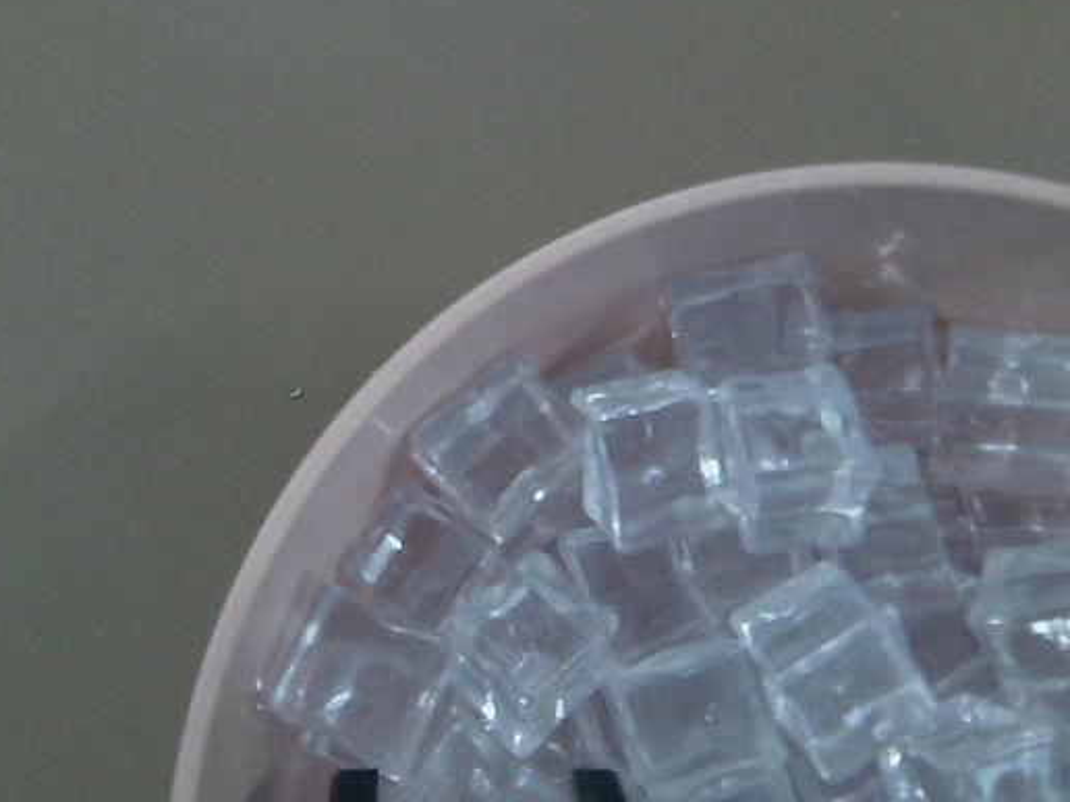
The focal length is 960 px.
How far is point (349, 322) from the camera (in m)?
0.242
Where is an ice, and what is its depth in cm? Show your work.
Pixel: (805, 469)
Edges: (790, 373), (813, 543)
Size in the image = √((813 − 790)² + (543 − 373)²) = 172 px
Real size ≈ 3.0 cm
Depth = focal length × real size ÷ size in the image = 960 × 3.0 ÷ 172 = 16.7 cm
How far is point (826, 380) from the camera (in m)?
0.160
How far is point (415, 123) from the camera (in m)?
0.251
